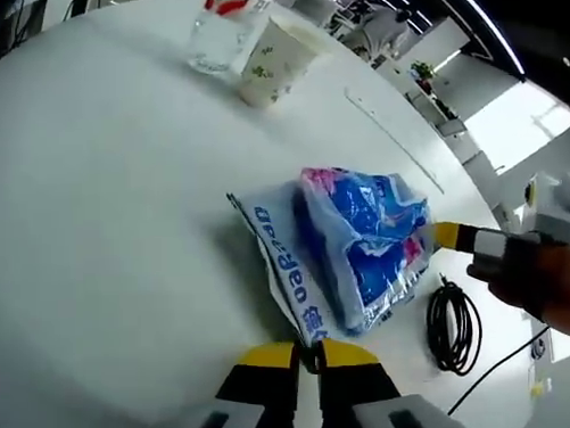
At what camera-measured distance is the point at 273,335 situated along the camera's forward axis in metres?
0.121

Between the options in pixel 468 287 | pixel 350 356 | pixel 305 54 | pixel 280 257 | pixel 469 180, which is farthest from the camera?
pixel 469 180

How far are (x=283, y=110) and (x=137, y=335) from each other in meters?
0.236

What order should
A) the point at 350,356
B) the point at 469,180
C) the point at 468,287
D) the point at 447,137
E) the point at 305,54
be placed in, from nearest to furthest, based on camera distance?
the point at 350,356
the point at 305,54
the point at 468,287
the point at 469,180
the point at 447,137

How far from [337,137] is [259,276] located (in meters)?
0.202

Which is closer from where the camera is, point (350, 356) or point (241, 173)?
point (350, 356)

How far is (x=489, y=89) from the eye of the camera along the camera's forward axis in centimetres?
287.6

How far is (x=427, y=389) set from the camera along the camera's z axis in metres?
0.151

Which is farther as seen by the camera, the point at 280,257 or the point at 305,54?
the point at 305,54

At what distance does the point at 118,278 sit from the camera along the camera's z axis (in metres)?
0.095

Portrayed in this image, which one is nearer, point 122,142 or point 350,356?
point 350,356

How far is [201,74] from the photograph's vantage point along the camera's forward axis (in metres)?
0.206

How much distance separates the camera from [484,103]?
9.589 feet

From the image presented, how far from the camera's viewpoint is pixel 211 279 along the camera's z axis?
4.76 inches

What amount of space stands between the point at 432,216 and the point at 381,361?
268 millimetres

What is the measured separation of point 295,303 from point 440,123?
349.7 centimetres

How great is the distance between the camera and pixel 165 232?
12.0 centimetres

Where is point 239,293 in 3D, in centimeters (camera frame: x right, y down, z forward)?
(-2.6, 4.3, 12.5)

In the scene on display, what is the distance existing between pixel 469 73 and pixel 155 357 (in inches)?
249.45

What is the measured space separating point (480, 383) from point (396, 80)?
127.37 inches

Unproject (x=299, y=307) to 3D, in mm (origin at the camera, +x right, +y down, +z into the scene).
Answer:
(7, 47, 115)

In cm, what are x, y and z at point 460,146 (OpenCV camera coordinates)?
(244.5, -103.9, 265.6)

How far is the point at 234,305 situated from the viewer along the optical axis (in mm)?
120
